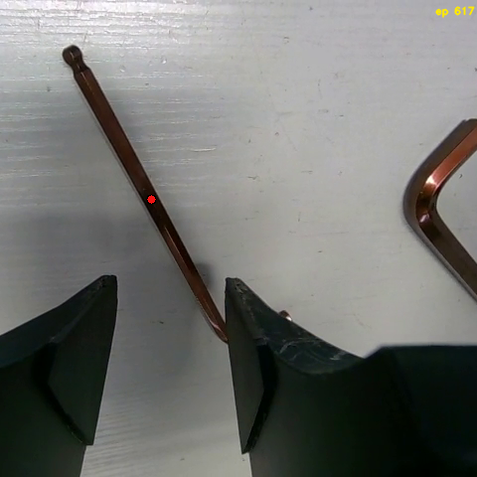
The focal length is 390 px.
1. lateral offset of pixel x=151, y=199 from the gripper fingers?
Left 0.3 inches.
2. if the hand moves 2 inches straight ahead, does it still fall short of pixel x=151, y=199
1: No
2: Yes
1: No
